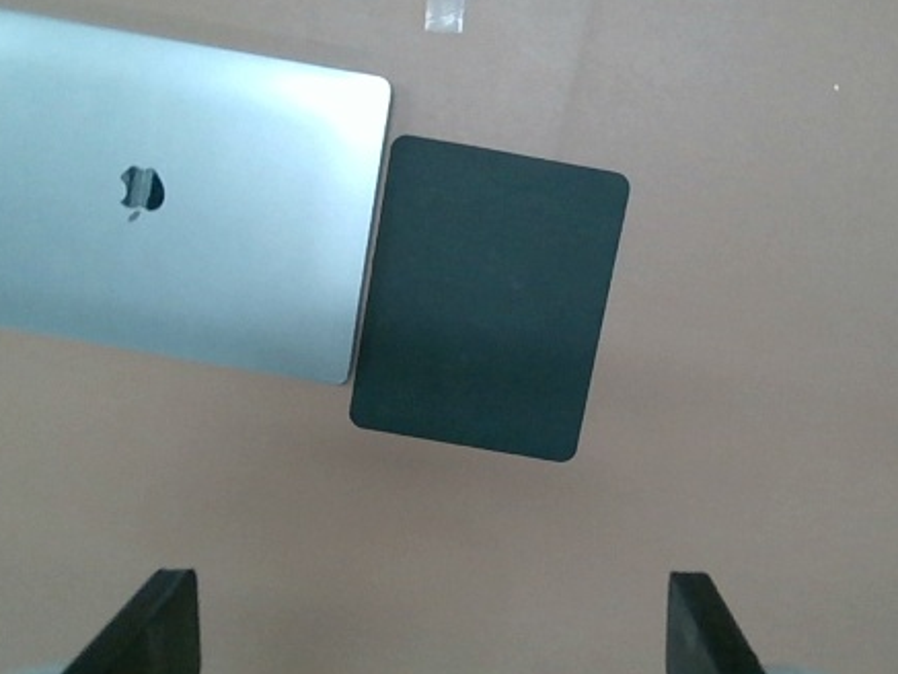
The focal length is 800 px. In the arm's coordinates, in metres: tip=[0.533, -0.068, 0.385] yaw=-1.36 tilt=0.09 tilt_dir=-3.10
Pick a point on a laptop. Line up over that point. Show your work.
Laptop: pixel (130, 190)
Spot straight below the gripper: (478, 280)
Gap right in the picture ≈ -0.230 m
Gap up in the picture ≈ 0.068 m
Picture right, in the arm's axes = (cos(yaw), sin(yaw)) = (cos(-1.36), sin(-1.36)) = (0.209, -0.978)
Picture up, in the arm's axes = (-sin(yaw), cos(yaw)) = (0.978, 0.209)
Move = gap right * picture right + gap up * picture up = -0.230 * (0.209, -0.978) + 0.068 * (0.978, 0.209) = (0.018, 0.239) m
New position = tip + move = (0.533, -0.068) + (0.018, 0.239) = (0.551, 0.171) m
Distance to move = sqrt(0.018^2 + 0.239^2) = 0.240 m
Lined up before moving (within 0.02 m)? 0.240 >= 0.02, so no
